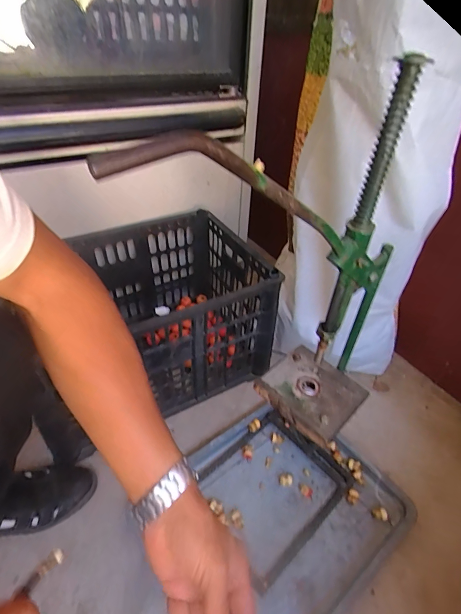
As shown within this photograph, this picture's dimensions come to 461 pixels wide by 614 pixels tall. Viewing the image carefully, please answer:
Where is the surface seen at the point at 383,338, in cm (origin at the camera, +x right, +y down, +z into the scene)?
(31.0, 6.4, 69.5)

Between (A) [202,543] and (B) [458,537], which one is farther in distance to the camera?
(B) [458,537]

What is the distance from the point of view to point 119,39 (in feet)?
2.011

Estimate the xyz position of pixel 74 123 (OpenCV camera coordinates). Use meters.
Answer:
(-0.275, -0.324, 0.603)

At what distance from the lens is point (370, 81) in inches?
15.37

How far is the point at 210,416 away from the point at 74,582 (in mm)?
328

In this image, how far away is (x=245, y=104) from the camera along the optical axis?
0.745 meters

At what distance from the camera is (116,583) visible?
0.494m

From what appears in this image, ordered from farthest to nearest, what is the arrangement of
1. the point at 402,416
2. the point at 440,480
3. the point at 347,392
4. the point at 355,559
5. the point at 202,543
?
the point at 402,416 → the point at 440,480 → the point at 355,559 → the point at 347,392 → the point at 202,543

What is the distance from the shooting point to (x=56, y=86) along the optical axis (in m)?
0.557

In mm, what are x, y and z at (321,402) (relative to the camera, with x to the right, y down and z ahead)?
(114, 119, 428)

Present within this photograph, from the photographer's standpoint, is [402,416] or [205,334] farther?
[402,416]

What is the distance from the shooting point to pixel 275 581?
50.1 centimetres

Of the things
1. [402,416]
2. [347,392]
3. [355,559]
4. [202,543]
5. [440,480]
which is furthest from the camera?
[402,416]

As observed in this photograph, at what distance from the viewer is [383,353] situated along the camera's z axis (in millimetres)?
754

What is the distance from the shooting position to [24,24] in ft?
1.667

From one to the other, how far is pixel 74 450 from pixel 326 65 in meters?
0.760

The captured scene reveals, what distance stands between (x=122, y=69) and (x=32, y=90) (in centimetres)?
15.9

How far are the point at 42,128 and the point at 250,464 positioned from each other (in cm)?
69.9

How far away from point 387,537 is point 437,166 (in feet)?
1.843

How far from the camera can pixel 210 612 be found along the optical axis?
27.4cm

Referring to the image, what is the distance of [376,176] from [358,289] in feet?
0.412
